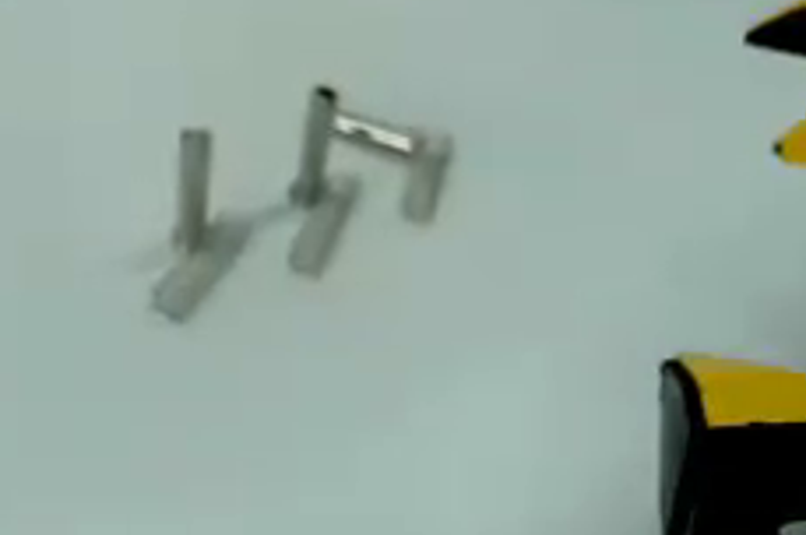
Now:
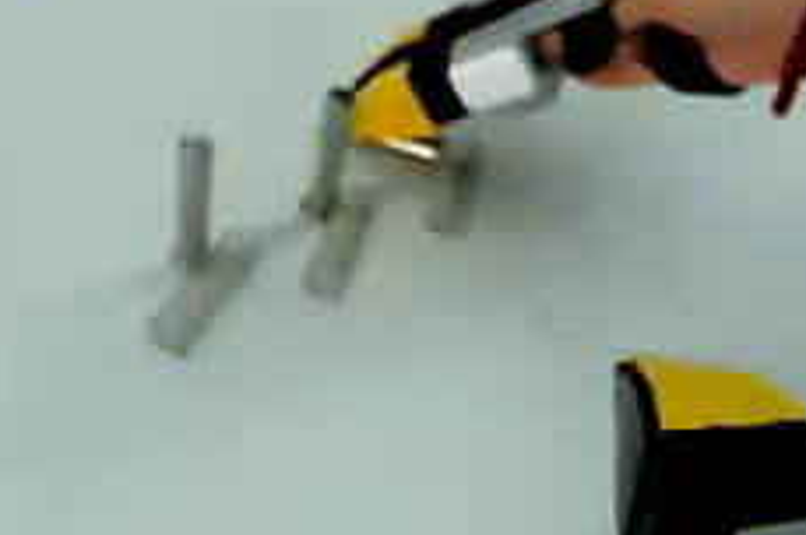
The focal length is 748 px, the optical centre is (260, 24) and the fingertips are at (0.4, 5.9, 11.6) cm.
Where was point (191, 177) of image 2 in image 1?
[191, 165]
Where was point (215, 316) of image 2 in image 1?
[210, 292]
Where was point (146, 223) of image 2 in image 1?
[147, 206]
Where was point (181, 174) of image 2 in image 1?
[181, 162]
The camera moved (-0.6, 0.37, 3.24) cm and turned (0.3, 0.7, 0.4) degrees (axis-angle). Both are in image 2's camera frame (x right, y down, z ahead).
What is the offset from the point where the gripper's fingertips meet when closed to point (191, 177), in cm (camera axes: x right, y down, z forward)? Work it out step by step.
Match in image 1: (191, 165)
Lens distortion: small
Corrected for the turn = (191, 165) rotated by (-0.3, -0.7, -0.4) degrees = (183, 170)
Parallax in x = 183 - 191 = -8 px, too small to triangulate
Depth by eye ≈ 23.9 cm
Right of the camera = (x - centre x) · depth / focal length = (191 - 260) · 23.9 / 748 = -2.2 cm
Down from the camera = (y - centre y) · depth / focal length = (177 - 24) · 23.9 / 748 = 4.9 cm
Offset = (right, down, depth) - fingertips = (-2.2, 4.9, 23.9) - (0.4, 5.9, 11.6) = (-2.6, -1.0, 12.3) cm
Between the fingers? no
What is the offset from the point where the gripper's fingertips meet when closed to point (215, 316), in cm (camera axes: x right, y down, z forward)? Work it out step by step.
Match in image 1: (210, 292)
Lens distortion: too large to triangulate
Depth by eye ≈ 24.7 cm
Right of the camera ≈ -1.6 cm
Down from the camera ≈ 10.2 cm
Offset = (right, down, depth) - fingertips = (-1.6, 10.2, 24.7) - (0.4, 5.9, 11.6) = (-2.0, 4.3, 13.1) cm
Between the fingers? no
